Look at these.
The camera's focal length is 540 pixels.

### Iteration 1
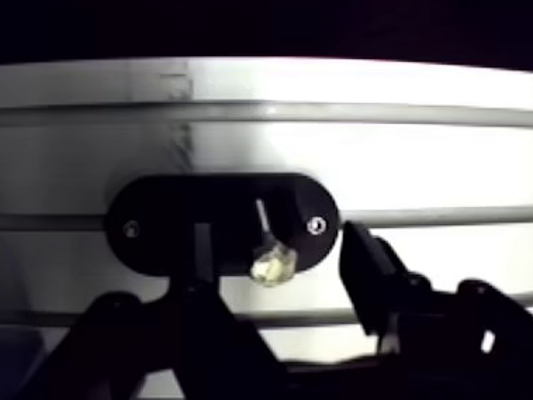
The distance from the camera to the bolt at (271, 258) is 19.5 cm.
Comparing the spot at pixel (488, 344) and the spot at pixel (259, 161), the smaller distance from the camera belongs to the spot at pixel (488, 344).

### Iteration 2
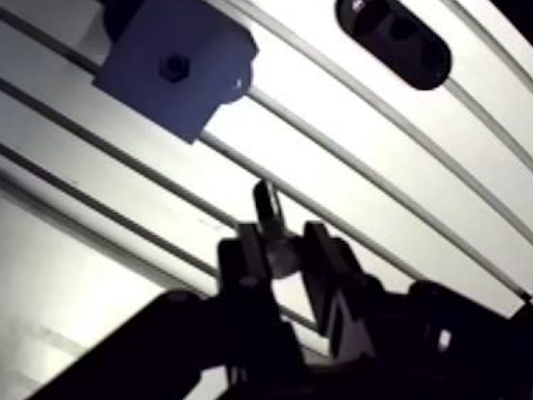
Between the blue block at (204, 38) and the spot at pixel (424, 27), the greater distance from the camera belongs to the spot at pixel (424, 27).
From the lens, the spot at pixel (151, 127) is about 40.2 cm away.

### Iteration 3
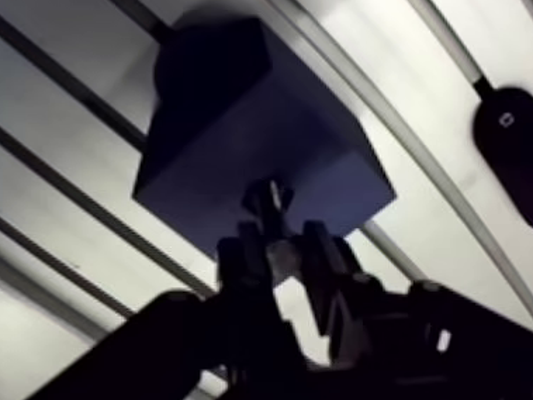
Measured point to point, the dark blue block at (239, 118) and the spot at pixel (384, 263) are 17.6 cm apart.
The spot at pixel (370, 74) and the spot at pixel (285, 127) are 8.9 cm apart.
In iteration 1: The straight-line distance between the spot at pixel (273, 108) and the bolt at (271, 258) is 7.8 cm.
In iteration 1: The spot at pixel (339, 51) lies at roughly 23.6 cm from the camera.
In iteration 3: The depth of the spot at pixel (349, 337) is 13.0 cm.
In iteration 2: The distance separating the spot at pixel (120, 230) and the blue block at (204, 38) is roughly 20.2 cm.
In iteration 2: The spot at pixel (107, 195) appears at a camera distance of 42.5 cm.
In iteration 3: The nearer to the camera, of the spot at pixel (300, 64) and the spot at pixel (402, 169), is the spot at pixel (300, 64).
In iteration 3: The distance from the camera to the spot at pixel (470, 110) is 27.3 cm.
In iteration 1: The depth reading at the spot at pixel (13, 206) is 23.1 cm.
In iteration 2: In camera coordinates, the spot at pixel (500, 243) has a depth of 48.8 cm.
